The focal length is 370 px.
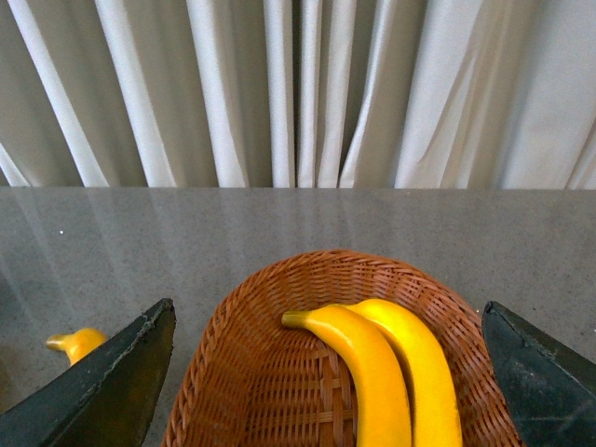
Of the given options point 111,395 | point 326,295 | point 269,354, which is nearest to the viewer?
point 111,395

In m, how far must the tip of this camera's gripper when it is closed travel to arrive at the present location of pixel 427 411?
0.21

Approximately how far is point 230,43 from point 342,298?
40.5 cm

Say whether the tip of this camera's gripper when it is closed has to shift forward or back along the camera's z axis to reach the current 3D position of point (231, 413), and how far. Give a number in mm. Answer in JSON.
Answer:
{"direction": "forward", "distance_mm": 190}

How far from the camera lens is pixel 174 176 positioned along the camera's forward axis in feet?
2.17

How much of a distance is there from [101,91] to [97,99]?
1.6 cm

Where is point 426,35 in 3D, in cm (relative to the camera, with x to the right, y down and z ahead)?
(17.5, -26.1, 50.0)

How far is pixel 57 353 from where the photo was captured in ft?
1.22

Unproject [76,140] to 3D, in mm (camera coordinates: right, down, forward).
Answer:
(-380, -151, 632)

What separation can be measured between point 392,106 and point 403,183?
133mm

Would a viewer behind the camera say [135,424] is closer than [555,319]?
Yes

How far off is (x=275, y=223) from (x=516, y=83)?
1.398 ft

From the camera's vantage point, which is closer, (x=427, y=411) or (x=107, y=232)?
(x=427, y=411)

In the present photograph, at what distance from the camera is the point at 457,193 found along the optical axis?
634mm

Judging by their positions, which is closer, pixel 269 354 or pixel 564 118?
pixel 269 354

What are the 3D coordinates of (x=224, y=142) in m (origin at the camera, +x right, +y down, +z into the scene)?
(-0.123, -0.143, 0.623)

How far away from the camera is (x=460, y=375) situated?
30.1 cm

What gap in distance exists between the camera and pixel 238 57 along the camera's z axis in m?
0.56

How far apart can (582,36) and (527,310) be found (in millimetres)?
373

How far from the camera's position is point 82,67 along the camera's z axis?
23.31 inches

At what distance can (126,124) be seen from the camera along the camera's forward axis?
0.65 meters

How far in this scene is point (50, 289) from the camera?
45.1 centimetres

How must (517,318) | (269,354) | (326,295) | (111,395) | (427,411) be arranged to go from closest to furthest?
(111,395) < (517,318) < (427,411) < (269,354) < (326,295)

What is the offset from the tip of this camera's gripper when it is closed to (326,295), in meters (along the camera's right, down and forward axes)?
(0.022, 0.049, 0.292)

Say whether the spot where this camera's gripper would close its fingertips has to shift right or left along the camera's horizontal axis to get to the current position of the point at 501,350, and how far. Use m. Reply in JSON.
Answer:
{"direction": "right", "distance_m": 0.043}

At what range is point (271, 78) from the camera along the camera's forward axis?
1.810 feet

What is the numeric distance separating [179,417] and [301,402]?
0.10m
